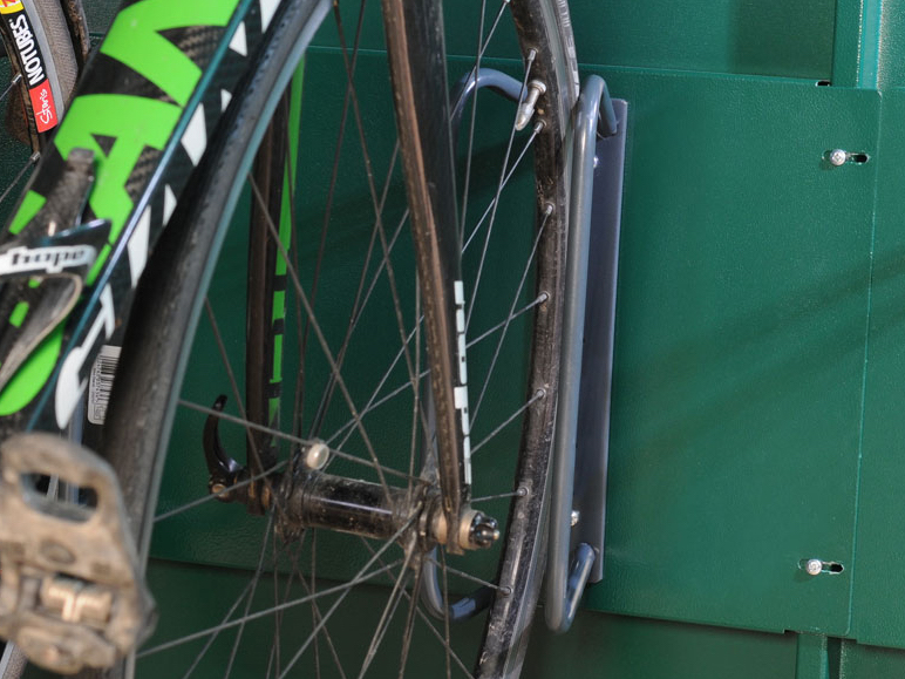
The dark blue bike rack located at 586,350 length? Use a full sentence.

The object referred to as the dark blue bike rack located at 586,350 is roughly 34.3 cm long.

How far is the dark blue bike rack located at 586,350 away from the bicycle pedal located at 50,552? Use a full sentence.

In the real scene, the dark blue bike rack located at 586,350 and the bicycle pedal located at 50,552 are separated by 60.6 cm, point to point.

